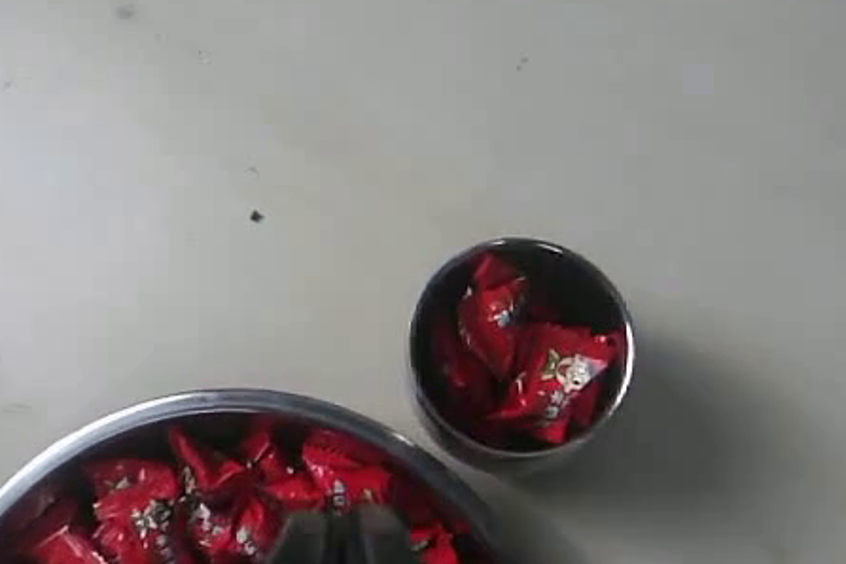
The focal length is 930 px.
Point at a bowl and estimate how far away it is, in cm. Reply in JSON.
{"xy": [587, 299], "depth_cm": 28.7}
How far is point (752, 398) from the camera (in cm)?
33.5
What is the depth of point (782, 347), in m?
0.337
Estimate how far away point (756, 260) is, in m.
0.343
